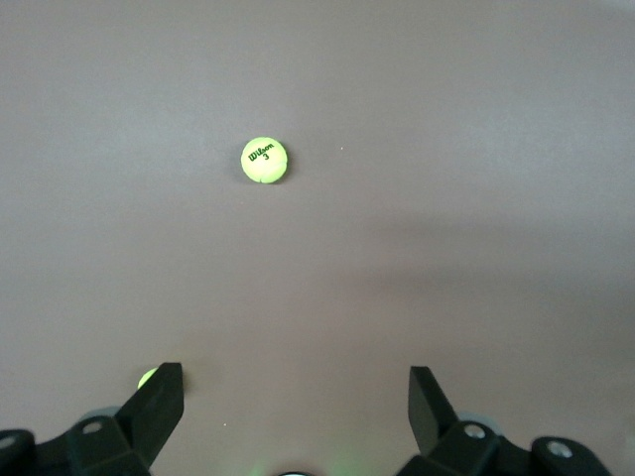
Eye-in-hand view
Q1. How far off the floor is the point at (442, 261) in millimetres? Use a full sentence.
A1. Measured up from the floor, the point at (442, 261) is at 0 mm.

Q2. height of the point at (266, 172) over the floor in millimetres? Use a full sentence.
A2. Measured up from the floor, the point at (266, 172) is at 56 mm.

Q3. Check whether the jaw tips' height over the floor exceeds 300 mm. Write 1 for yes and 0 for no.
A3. 1

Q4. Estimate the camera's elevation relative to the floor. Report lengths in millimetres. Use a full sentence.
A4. The camera is 633 mm above the floor.

